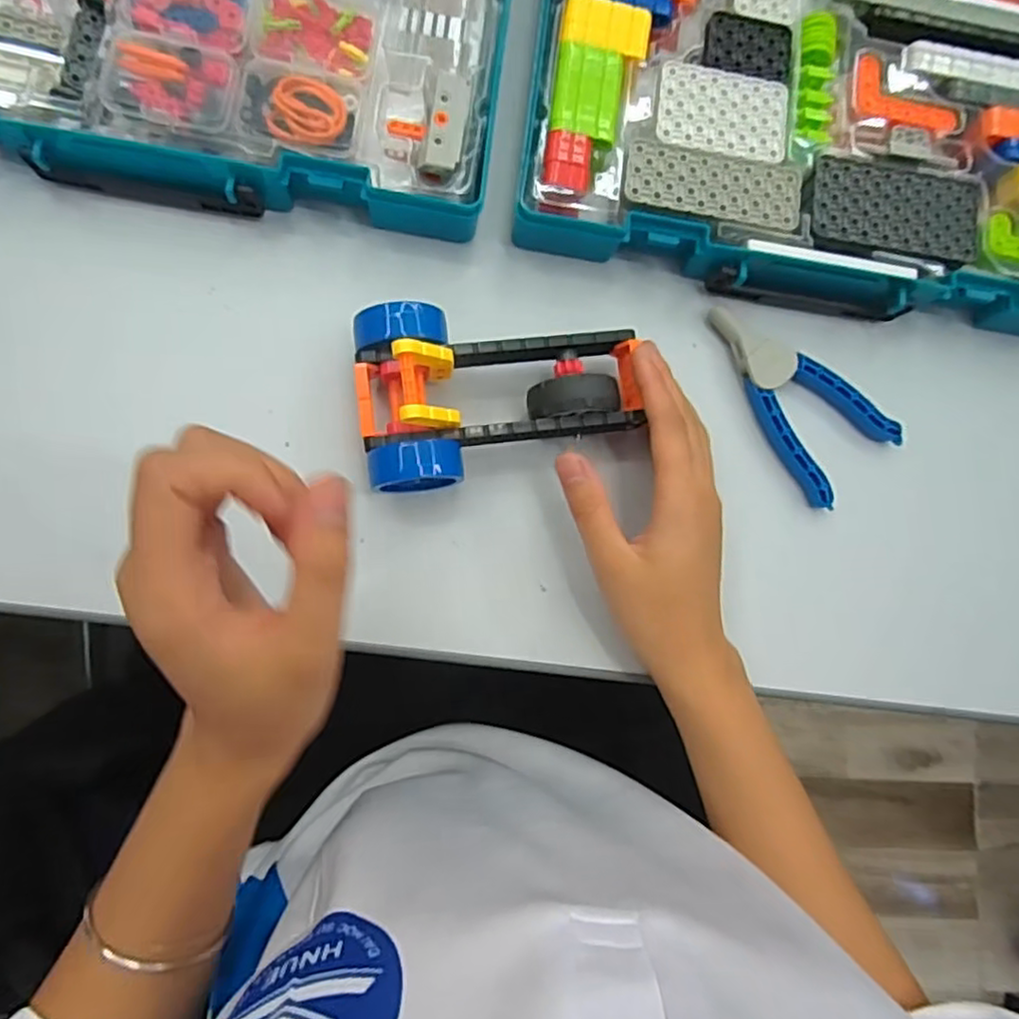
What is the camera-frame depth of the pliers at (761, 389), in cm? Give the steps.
Opposite edges: (712, 308), (830, 510)
Real size across the view ≈ 13.9 cm
Apparent size = sqrt((830 - 712)^2 + (510 - 308)^2) = 234 px
Focal length ≈ 680 px
Depth = focal length * real size / apparent size = 680 * 13.9 / 234 = 40.4 cm
